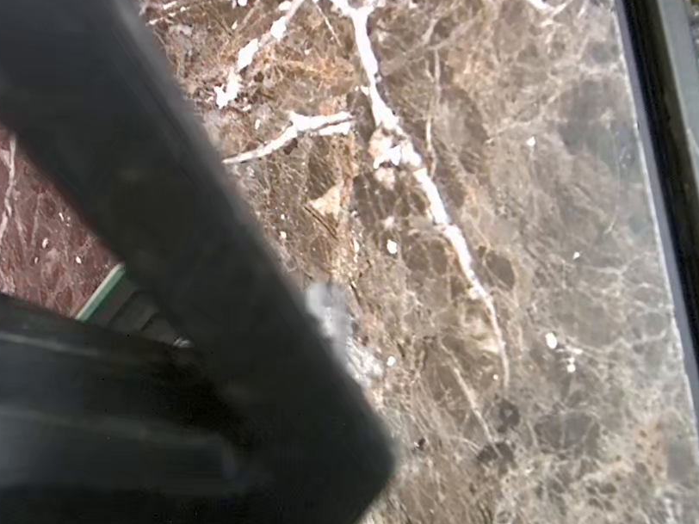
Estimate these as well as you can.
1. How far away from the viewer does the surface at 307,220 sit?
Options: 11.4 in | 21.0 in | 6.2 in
11.4 in
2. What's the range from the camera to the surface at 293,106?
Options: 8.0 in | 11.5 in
11.5 in
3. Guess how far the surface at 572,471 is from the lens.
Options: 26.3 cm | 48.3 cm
26.3 cm
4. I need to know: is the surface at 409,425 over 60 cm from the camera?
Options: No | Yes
No
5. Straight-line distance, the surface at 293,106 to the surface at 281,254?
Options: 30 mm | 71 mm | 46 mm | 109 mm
71 mm
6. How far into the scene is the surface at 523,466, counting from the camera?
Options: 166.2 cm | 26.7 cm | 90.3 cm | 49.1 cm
26.7 cm
